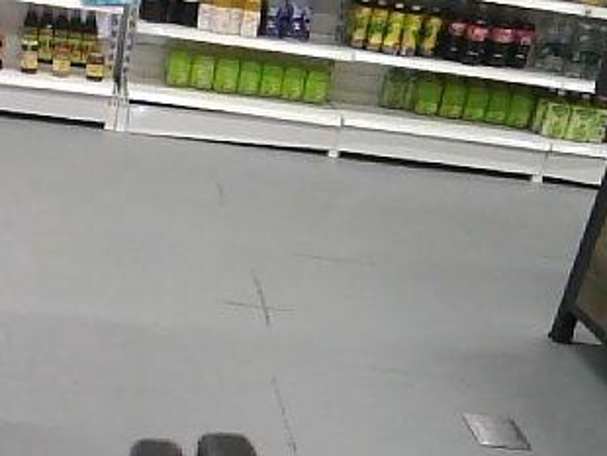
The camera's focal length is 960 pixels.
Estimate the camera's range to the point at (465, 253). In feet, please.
10.8 ft or so.
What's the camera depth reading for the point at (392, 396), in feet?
Approximately 7.4 ft.
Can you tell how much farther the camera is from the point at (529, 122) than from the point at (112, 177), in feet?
About 3.6 ft.
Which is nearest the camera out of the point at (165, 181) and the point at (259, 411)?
the point at (259, 411)
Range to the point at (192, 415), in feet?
It's 6.5 ft away.
